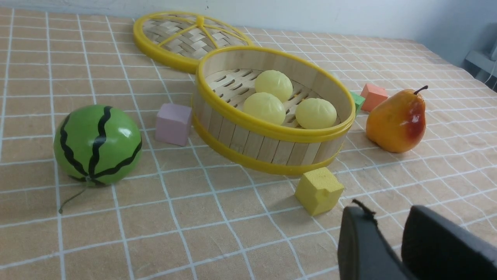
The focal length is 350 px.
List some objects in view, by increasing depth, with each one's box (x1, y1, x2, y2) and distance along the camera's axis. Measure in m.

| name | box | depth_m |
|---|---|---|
| green striped watermelon | [53, 105, 142, 186] | 0.306 |
| yellow cube | [295, 167, 344, 216] | 0.373 |
| purple cube | [155, 103, 192, 146] | 0.405 |
| orange brown pear | [366, 86, 428, 153] | 0.497 |
| bamboo steamer basket | [192, 46, 355, 175] | 0.531 |
| green cube | [350, 91, 365, 115] | 0.586 |
| woven bamboo steamer lid | [133, 11, 253, 74] | 0.587 |
| orange cube | [361, 83, 388, 112] | 0.602 |

